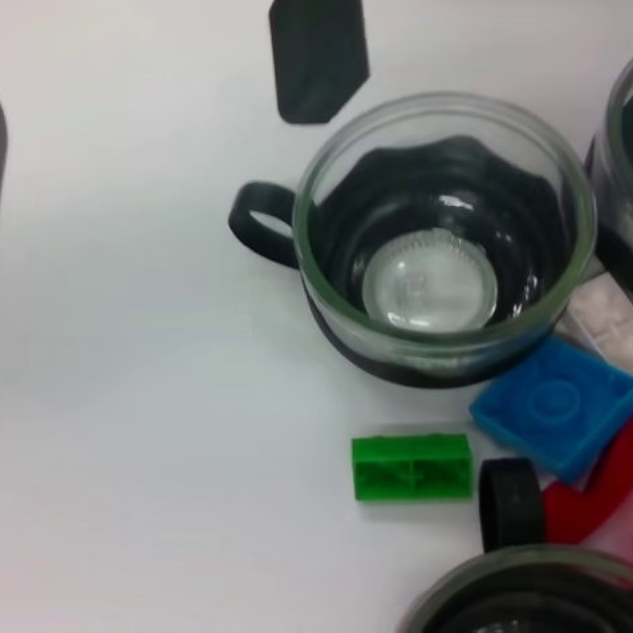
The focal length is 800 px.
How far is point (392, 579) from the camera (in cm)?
22.5
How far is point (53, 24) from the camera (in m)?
0.33
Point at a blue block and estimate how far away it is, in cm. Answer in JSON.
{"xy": [554, 408], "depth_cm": 22.3}
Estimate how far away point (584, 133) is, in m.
0.27
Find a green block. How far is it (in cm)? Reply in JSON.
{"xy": [410, 469], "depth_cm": 22.3}
